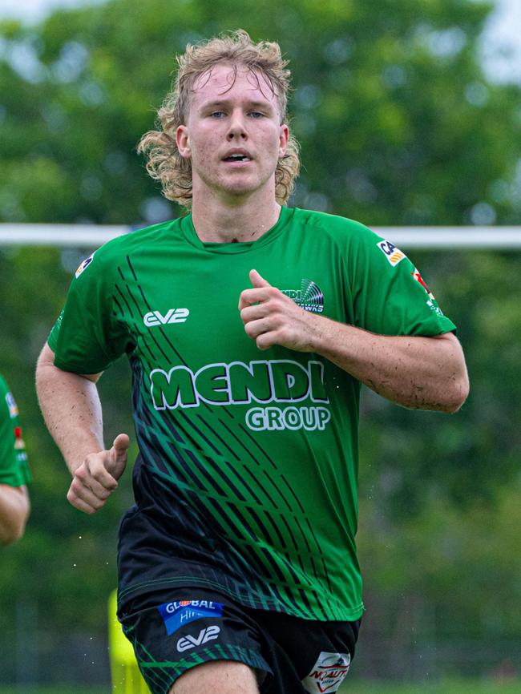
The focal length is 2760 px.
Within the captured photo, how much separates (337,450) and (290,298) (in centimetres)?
54

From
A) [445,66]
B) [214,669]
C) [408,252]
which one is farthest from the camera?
[445,66]

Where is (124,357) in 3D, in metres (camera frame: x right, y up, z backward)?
(-2.20, -0.18, -44.75)

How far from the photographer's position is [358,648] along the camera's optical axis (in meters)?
52.5

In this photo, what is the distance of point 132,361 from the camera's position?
8.89 m

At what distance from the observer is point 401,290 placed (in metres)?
8.41

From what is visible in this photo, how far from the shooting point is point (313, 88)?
56687 millimetres

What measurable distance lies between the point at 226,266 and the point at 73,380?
102cm

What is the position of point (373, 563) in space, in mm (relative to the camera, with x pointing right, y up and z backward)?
(2247, -4327, -55094)

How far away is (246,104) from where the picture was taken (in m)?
8.65

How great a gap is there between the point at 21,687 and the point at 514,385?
1159 centimetres

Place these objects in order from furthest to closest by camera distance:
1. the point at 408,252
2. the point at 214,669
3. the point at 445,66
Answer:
1. the point at 445,66
2. the point at 408,252
3. the point at 214,669

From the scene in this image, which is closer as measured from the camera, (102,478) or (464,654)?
(102,478)

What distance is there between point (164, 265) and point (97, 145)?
155 ft

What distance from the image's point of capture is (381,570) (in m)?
54.9

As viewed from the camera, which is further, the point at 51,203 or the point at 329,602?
the point at 51,203

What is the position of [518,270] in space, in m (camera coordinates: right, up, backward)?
(5.23, 1.55, -55.84)

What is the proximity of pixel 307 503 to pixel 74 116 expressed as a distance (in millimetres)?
48260

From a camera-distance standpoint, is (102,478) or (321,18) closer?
(102,478)

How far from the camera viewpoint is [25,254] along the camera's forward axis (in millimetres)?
52875

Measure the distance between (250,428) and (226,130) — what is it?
0.96 meters

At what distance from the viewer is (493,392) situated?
53.6m

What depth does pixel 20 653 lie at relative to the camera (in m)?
48.5
